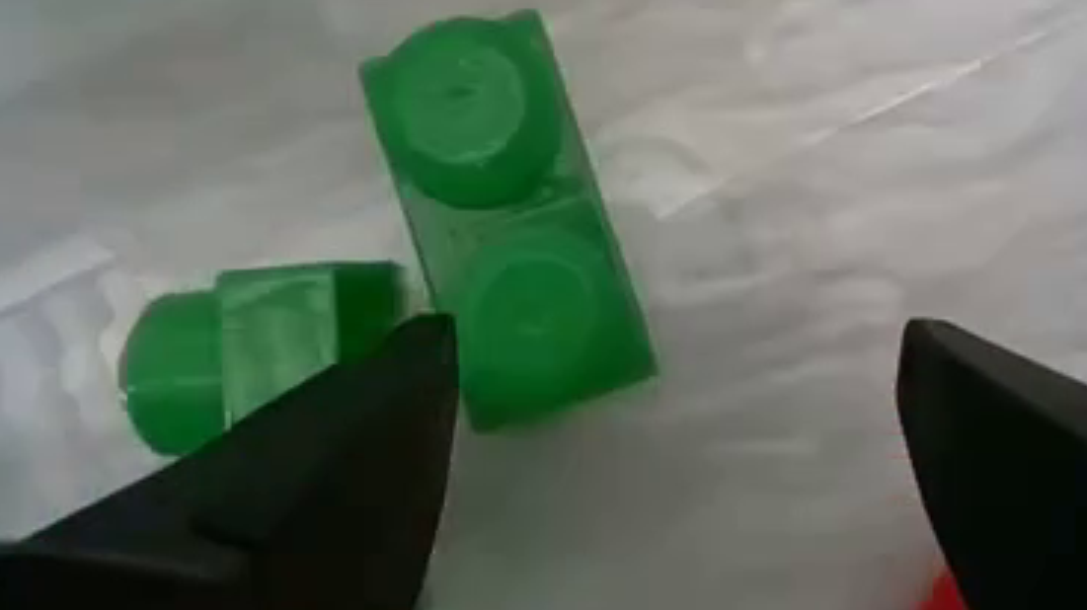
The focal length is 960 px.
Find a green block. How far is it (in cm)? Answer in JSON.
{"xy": [478, 131], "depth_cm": 13.9}
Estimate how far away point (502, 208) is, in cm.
14.8
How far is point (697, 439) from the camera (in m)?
0.179
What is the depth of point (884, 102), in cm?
18.1
